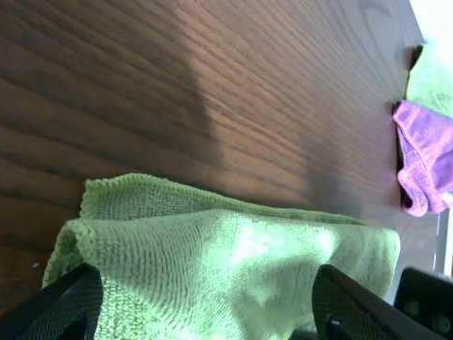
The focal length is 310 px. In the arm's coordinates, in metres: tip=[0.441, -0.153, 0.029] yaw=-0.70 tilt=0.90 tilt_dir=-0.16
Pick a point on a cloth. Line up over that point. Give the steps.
Cloth: at (207, 259)
Where the gripper would land: (168, 266)
Gap right in the image ≈ 0.023 m
Gap up in the image ≈ -0.003 m
Image right, in the arm's axes = (cos(yaw), sin(yaw)) = (cos(-0.70), sin(-0.70)) = (0.765, -0.644)
Image up, in the arm's axes = (-sin(yaw), cos(yaw)) = (0.644, 0.765)
Move = gap right × image right + gap up × image up = 0.023 × (0.765, -0.644) + (-0.003) × (0.644, 0.765) = (0.016, -0.017) m
Goal = tip + move = (0.441, -0.153) + (0.016, -0.017) = (0.457, -0.170) m
Distance to move = √(0.016² + (-0.017)²) = 0.023 m
Lined up before moving (within 0.02 m)? 0.023 ≥ 0.02, so no
